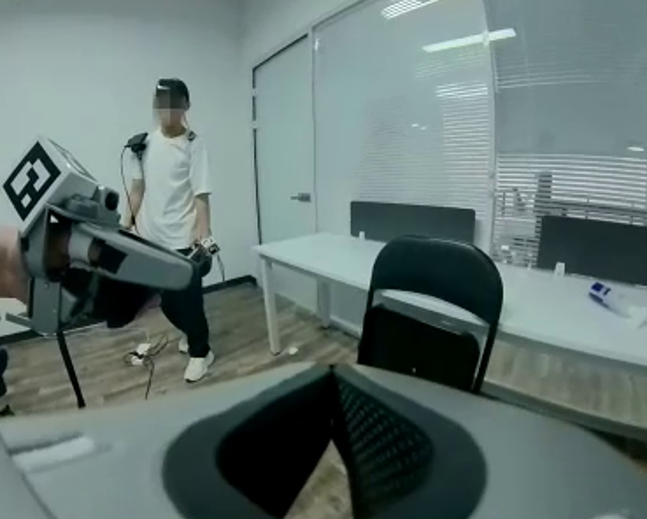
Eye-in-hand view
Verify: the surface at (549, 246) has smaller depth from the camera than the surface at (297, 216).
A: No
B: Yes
B
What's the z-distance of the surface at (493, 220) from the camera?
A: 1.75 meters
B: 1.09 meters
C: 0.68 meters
B
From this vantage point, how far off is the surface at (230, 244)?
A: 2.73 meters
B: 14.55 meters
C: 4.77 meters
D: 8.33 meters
A
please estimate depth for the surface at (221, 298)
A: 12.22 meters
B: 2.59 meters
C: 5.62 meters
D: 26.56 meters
B
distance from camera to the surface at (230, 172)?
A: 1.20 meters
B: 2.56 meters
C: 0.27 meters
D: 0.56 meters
B
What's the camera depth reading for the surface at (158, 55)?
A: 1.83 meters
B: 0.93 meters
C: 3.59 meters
A
